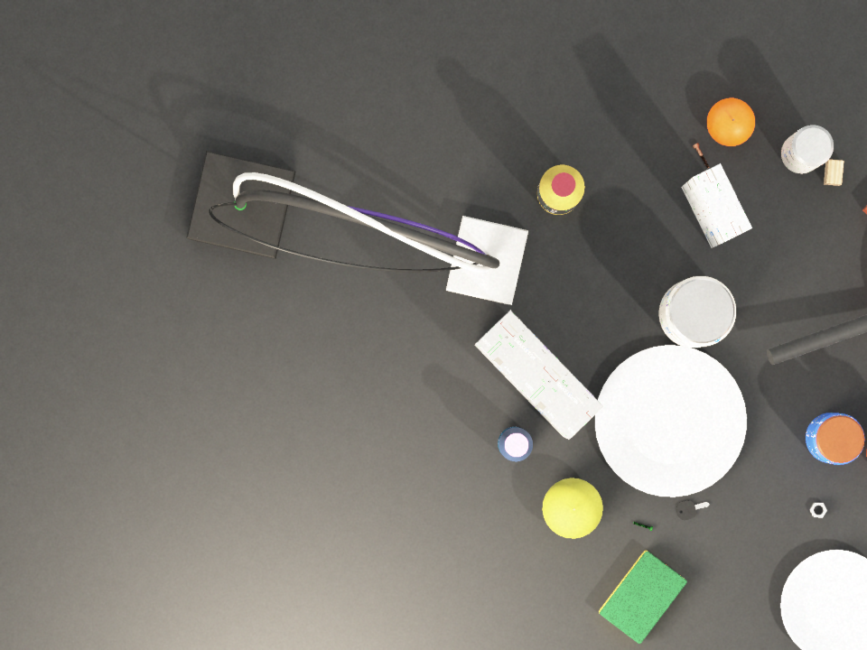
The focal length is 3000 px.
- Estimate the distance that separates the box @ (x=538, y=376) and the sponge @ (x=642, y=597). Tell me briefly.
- Around 0.37 metres.
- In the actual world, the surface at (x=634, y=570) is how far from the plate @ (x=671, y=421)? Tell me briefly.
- Close to 0.20 metres.
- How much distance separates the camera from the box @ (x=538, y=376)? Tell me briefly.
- Close to 3.74 metres.
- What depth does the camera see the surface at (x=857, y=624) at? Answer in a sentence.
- I'd estimate 3.93 metres.
